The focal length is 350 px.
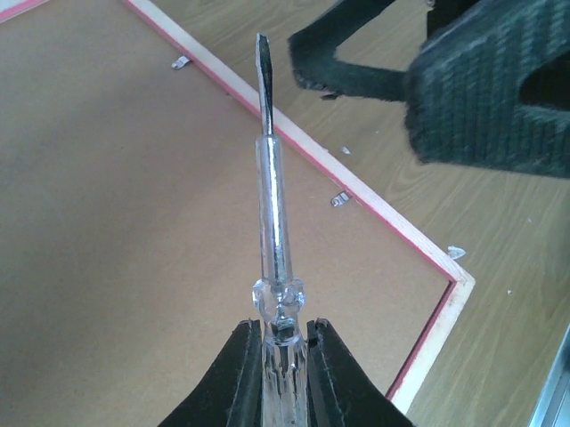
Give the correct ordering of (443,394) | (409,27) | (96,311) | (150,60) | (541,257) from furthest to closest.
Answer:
(409,27) → (541,257) → (150,60) → (443,394) → (96,311)

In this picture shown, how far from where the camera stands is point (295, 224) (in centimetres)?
27.5

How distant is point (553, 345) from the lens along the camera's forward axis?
303mm

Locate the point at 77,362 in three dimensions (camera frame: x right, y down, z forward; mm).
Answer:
(-125, 88, 209)

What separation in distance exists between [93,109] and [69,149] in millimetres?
37

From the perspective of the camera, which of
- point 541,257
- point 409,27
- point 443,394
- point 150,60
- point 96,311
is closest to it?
point 96,311

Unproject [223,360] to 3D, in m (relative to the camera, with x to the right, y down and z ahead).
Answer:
(-0.012, 0.028, 0.068)

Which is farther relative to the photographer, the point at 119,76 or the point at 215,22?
the point at 215,22

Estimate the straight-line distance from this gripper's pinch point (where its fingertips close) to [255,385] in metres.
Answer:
0.033

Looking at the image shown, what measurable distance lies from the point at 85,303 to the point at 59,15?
24.4cm

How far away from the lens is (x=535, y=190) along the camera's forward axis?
36.1 centimetres

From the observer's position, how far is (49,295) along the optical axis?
0.713 feet

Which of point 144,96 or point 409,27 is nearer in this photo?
point 144,96

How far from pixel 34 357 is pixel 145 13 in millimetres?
279

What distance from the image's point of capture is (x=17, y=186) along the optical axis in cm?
23.5

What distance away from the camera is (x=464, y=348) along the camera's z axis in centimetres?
28.2

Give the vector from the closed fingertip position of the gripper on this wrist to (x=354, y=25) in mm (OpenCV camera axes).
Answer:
(22, -95, 15)

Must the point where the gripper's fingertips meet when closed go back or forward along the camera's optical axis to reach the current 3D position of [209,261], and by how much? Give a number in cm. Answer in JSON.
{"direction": "forward", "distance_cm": 15.3}

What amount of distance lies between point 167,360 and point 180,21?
0.970ft

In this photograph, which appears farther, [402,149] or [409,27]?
[409,27]

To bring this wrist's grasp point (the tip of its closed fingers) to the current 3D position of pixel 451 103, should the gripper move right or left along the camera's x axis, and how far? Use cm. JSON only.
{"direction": "right", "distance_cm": 2.3}

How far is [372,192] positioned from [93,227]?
0.707ft

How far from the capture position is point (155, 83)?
28.6 centimetres

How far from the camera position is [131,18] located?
0.991 feet

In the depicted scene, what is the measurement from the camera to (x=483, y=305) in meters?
0.300

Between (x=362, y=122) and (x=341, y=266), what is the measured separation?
0.479 ft

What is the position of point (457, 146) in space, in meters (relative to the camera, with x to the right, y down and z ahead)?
(0.027, -0.011, 0.053)
